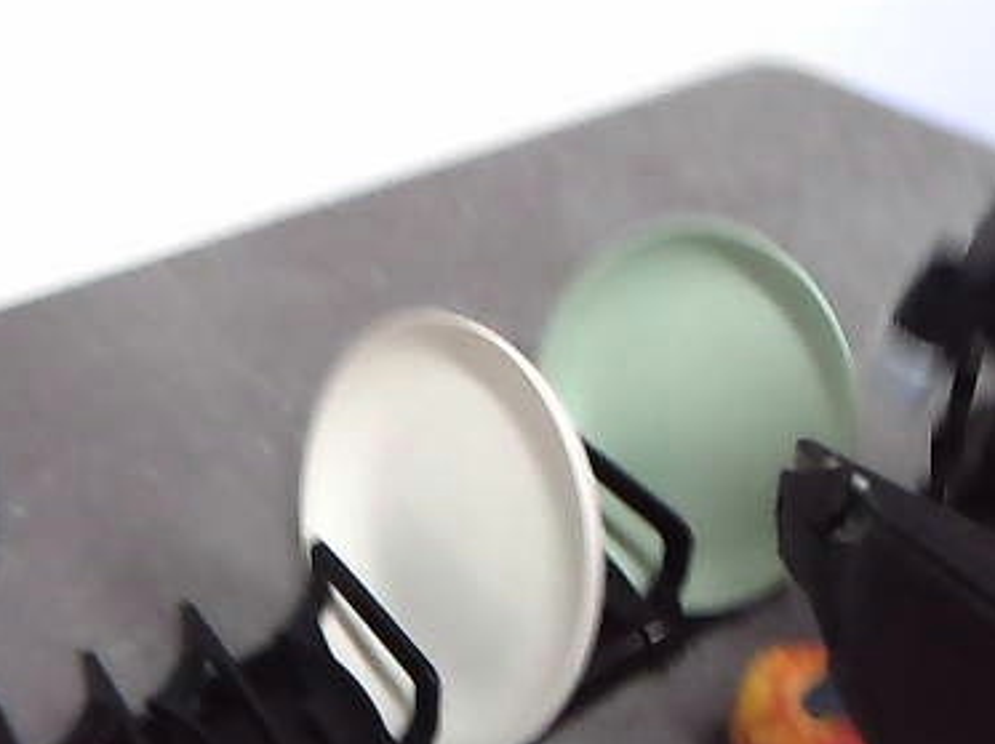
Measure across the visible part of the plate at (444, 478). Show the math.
Physical size ≈ 19.7 cm
Edge pixels: (354, 342), (567, 696)
Apparent size = √((567 - 354)² + (696 - 342)²) = 413 px
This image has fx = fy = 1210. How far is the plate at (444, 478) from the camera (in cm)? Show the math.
Depth = focal length · physical size / apparent size = 1210 · 19.7 / 413 = 57.7 cm
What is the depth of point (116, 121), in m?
0.897
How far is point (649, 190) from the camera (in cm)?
103.4
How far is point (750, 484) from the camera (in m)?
0.626
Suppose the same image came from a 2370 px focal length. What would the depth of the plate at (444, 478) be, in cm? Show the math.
Depth = focal length · physical size / apparent size = 2370 · 19.7 / 413 = 113.0 cm
